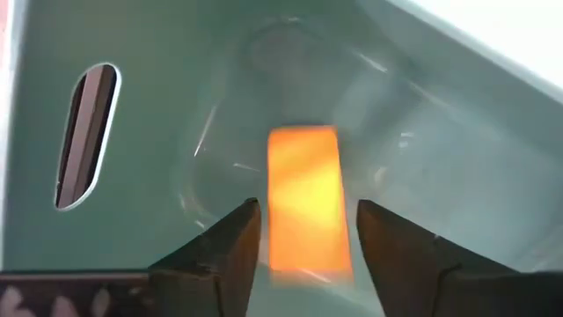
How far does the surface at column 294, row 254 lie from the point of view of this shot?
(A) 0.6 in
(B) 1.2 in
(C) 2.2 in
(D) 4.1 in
(D)
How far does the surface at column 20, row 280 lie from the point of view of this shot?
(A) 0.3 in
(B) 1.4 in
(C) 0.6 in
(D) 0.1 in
(B)
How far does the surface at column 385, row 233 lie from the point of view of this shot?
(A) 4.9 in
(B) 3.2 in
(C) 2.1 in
(B)
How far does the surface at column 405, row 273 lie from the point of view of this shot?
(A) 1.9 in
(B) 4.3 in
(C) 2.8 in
(C)
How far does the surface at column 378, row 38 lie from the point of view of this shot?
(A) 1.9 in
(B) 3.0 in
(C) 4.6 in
(C)
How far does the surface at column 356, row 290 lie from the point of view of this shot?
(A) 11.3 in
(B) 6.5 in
(B)
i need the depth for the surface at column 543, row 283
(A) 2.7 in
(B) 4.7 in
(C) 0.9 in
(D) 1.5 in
(D)
